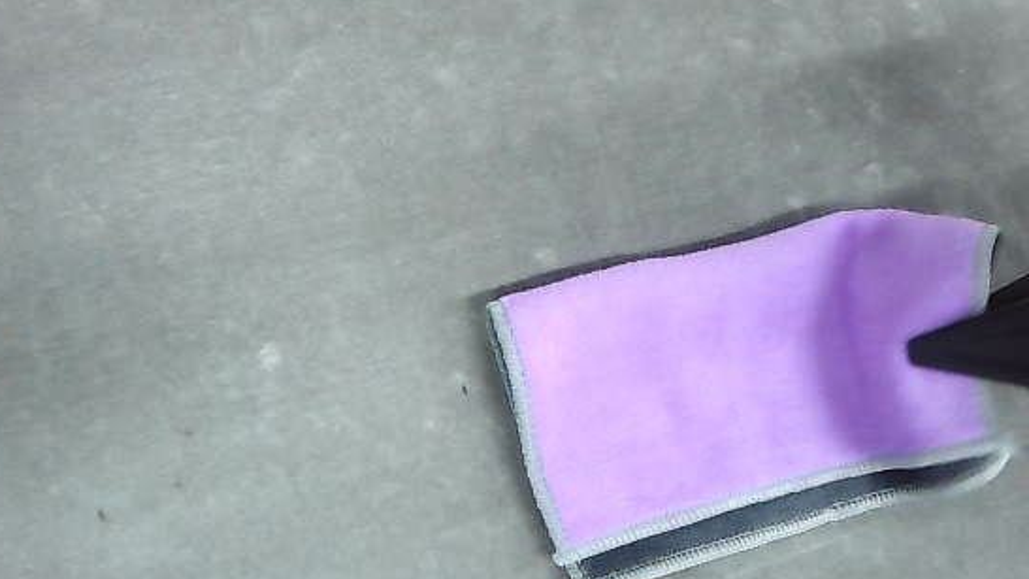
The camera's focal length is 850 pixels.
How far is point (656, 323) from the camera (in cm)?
36.2
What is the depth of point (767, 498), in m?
0.38
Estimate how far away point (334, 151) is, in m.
0.36
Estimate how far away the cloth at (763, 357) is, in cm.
37.6
